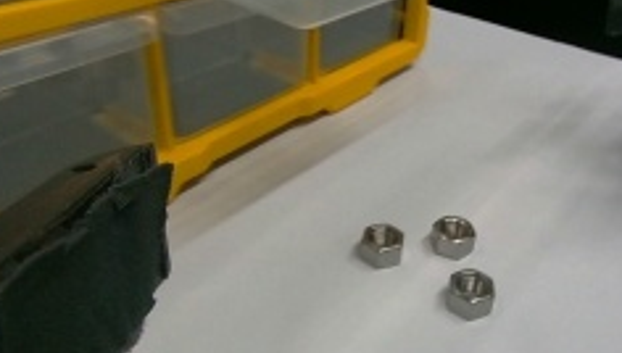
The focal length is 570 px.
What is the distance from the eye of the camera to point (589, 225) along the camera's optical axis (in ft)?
1.038

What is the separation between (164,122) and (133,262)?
0.245 m

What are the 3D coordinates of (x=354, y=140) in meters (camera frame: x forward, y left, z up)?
(0.389, -0.030, 0.024)

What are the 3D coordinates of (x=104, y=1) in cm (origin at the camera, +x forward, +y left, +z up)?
(26.2, 8.9, 7.7)

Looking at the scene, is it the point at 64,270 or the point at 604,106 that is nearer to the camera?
the point at 64,270

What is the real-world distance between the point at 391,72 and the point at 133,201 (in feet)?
1.360

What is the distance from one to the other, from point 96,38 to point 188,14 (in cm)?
4.9

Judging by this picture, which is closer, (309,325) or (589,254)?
(309,325)

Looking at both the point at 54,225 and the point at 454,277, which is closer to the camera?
the point at 54,225

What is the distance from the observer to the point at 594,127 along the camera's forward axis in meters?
0.409

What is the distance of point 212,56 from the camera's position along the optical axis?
0.329 metres

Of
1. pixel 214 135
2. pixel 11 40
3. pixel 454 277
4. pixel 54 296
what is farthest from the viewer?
pixel 214 135

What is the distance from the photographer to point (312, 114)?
1.361 ft

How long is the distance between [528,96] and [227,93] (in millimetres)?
247

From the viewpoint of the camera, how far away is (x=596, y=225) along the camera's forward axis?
31.6 cm

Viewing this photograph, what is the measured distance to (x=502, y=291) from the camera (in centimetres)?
27.6

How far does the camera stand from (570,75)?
48.4 centimetres

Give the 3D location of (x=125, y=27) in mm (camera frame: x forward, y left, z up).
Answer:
(272, 84, 68)

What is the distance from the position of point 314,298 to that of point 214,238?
0.066m

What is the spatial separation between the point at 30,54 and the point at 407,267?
7.58 inches

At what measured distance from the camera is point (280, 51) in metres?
0.370

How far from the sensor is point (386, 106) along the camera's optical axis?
42.9 centimetres

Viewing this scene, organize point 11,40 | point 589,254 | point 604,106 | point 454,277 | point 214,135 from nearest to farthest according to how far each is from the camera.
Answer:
point 11,40 < point 454,277 < point 589,254 < point 214,135 < point 604,106
